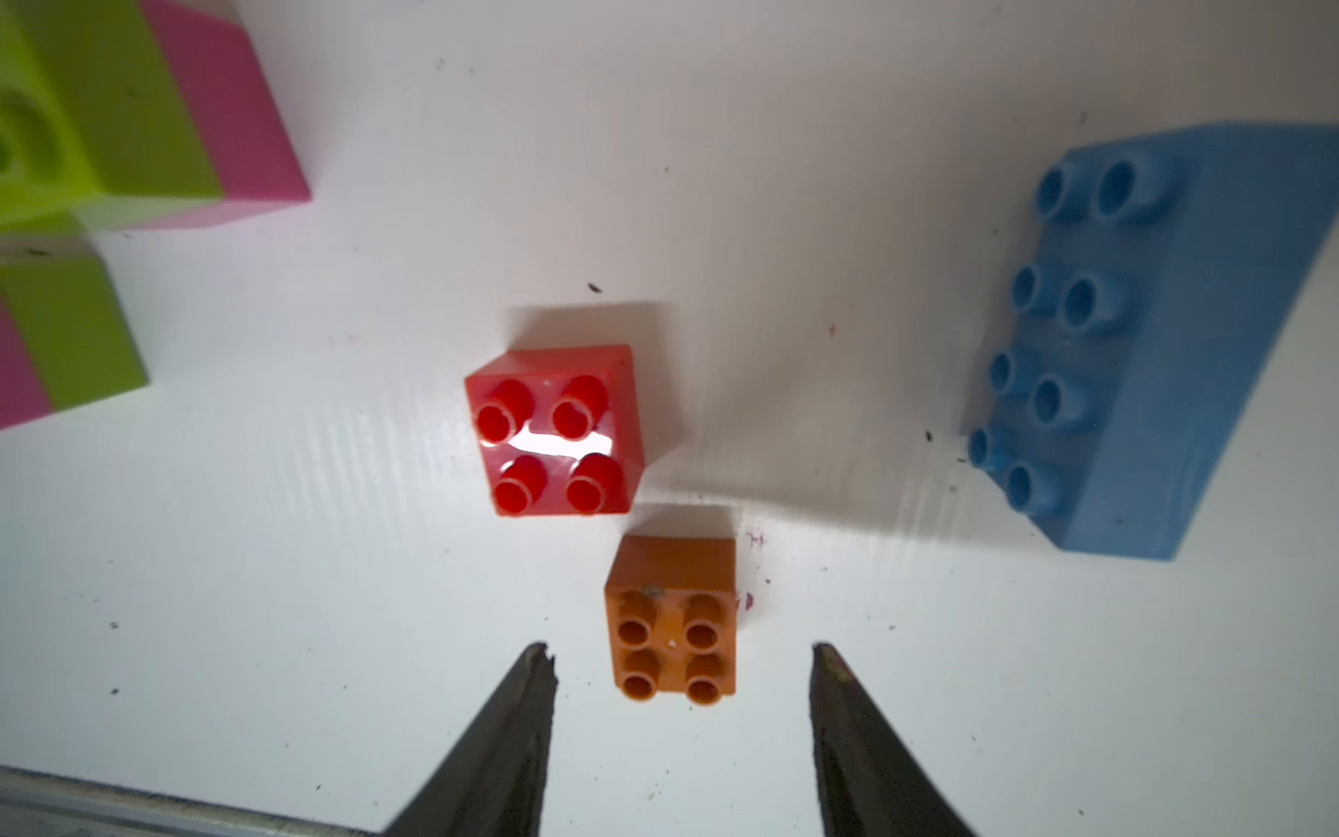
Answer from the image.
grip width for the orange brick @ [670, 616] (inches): 1.2
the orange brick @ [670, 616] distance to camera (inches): 4.3
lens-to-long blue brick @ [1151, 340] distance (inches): 2.9
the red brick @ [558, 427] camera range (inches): 3.7
